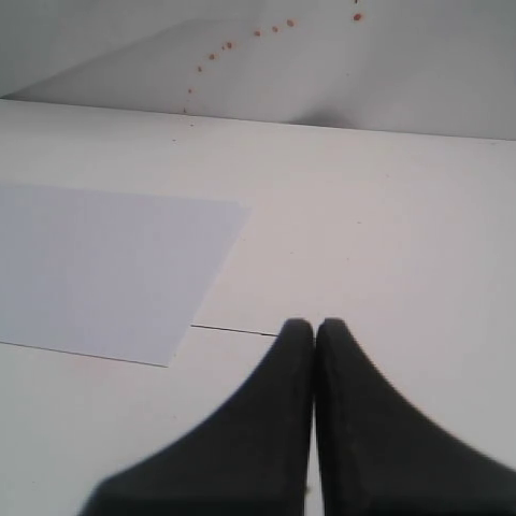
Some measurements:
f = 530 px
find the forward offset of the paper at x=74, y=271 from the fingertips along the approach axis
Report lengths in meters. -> 0.290 meters
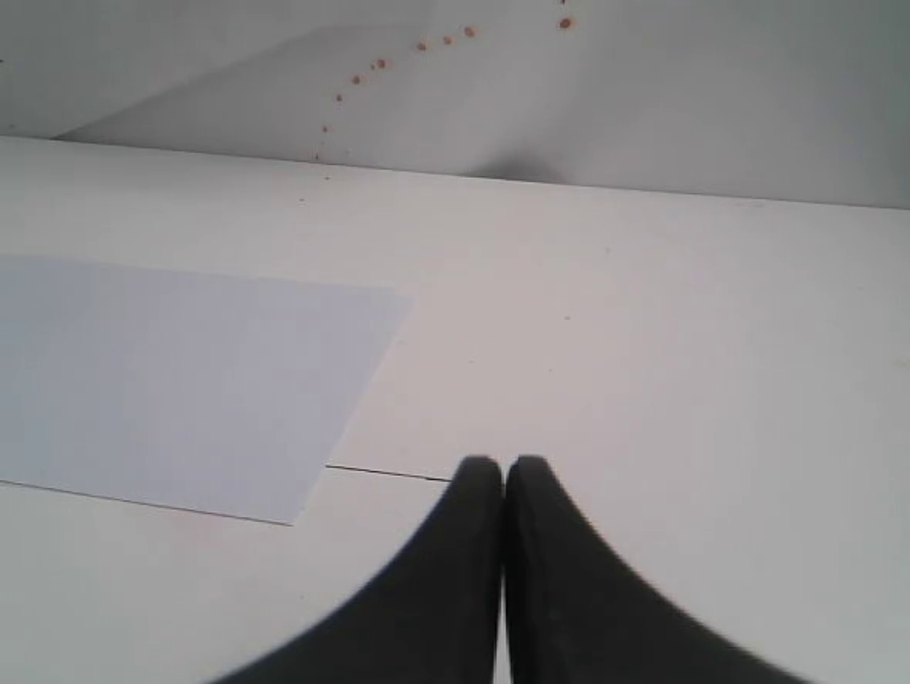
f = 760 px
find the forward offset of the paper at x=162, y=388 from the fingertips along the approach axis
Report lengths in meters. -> 0.290 meters
